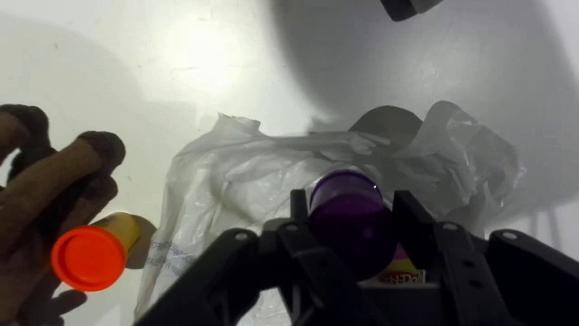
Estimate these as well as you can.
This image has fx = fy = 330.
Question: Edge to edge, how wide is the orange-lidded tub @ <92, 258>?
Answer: About 4.7cm

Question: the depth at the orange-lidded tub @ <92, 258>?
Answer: About 25.0cm

